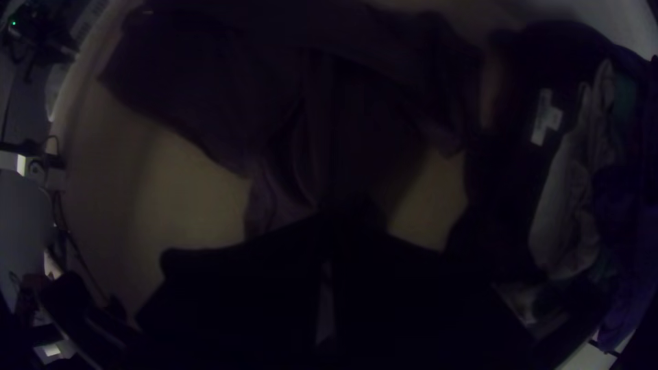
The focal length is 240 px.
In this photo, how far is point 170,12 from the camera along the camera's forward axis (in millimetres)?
268

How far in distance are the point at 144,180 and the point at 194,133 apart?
4.11 inches

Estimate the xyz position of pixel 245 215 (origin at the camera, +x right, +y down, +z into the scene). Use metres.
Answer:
(-0.084, 0.058, 0.219)

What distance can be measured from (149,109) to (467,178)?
39.3cm

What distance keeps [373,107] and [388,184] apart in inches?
2.82

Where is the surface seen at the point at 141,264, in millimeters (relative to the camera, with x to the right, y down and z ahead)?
(-258, 148, 219)

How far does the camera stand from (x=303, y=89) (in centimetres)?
18.0

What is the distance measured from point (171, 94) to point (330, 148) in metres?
0.232

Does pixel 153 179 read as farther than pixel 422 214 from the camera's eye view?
Yes

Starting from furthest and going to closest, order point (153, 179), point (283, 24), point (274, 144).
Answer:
point (153, 179)
point (283, 24)
point (274, 144)

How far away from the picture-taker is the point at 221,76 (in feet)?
0.666

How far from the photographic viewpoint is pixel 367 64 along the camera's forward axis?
0.178 metres

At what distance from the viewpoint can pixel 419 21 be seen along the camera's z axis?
214mm

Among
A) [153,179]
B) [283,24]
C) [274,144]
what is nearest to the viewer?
[274,144]

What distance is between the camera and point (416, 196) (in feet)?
0.684

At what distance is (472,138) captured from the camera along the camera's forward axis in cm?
20.5

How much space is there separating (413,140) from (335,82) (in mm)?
84

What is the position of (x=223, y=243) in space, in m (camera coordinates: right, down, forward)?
(-0.110, 0.090, 0.216)

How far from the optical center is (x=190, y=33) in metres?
0.245

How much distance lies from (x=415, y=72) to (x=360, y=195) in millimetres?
109

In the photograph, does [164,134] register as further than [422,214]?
Yes

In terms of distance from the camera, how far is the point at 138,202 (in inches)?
9.15

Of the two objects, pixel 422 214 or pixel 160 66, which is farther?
pixel 160 66
